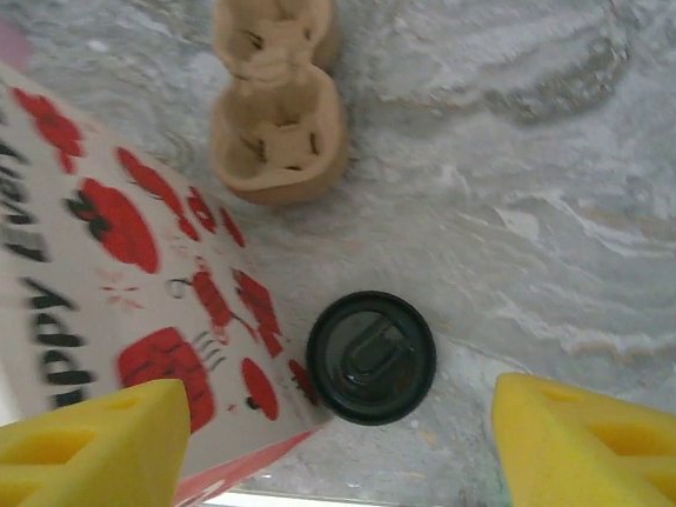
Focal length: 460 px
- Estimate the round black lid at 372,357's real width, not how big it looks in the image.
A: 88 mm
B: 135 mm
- A
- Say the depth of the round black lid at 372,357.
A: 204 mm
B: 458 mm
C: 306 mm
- C
